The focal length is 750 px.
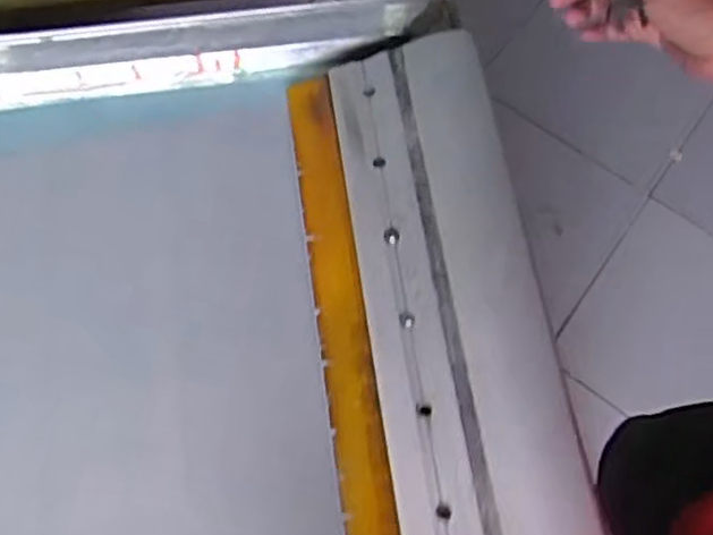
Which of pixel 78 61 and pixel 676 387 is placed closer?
pixel 78 61

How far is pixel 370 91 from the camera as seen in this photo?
0.488 m

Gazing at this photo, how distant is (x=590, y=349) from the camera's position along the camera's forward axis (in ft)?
5.406

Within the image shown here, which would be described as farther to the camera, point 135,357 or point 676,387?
point 676,387

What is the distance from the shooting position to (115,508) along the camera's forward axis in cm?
42.4

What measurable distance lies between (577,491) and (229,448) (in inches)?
7.32

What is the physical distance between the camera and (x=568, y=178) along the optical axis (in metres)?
1.572

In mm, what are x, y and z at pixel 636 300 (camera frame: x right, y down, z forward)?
(545, 55, 1638)

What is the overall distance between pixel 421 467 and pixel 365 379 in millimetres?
55

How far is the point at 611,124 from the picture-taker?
5.074 ft

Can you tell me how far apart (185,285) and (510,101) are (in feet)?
3.919

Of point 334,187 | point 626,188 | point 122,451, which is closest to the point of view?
point 122,451

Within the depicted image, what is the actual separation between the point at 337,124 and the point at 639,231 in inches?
49.18

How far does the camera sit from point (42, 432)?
1.404 feet

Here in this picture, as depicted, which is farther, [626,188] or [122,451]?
[626,188]

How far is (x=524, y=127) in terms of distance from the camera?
1.549 meters

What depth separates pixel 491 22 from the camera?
6.028 feet

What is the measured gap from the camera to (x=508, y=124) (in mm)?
1555

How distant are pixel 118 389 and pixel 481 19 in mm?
1609

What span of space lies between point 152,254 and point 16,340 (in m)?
0.098

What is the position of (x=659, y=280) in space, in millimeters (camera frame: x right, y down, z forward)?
(587, 14, 1631)

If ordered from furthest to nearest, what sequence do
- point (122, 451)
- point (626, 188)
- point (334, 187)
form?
point (626, 188)
point (334, 187)
point (122, 451)

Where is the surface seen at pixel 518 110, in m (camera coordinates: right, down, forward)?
(0.314, -0.320, 1.540)
